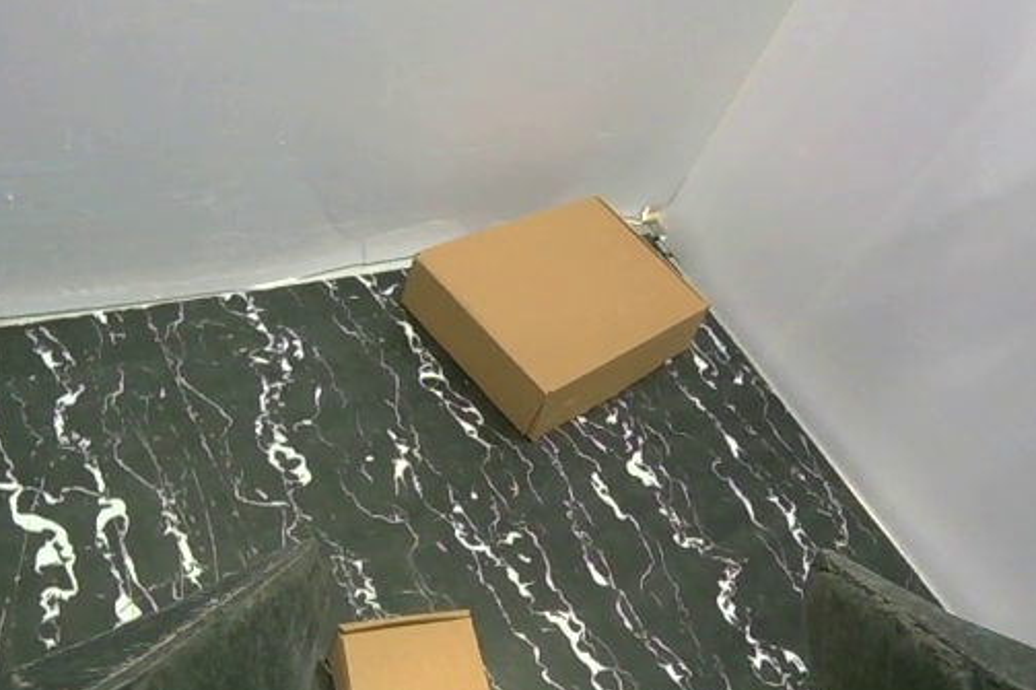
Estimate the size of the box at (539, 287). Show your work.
True size ≈ 20.2 cm
Edges: (487, 230), (628, 383)
Size in the image = √((628 - 487)² + (383 - 230)²) = 208 px
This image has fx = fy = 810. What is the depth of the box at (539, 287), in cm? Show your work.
Depth = focal length · true size / size in the image = 810 · 20.2 / 208 = 78.7 cm
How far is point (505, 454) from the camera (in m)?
0.716
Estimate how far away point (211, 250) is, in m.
0.684
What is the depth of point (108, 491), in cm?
55.9
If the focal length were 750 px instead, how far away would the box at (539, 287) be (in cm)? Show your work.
Depth = focal length · true size / size in the image = 750 · 20.2 / 208 = 72.8 cm
